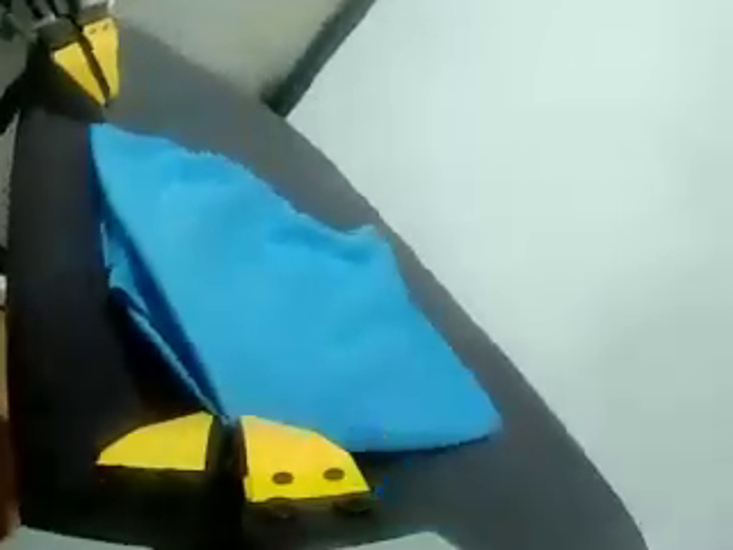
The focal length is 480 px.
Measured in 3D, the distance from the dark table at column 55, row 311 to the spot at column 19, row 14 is nine inches.
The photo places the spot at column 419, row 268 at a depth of thirty-one inches.
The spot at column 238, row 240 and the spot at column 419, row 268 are twenty-one inches apart.
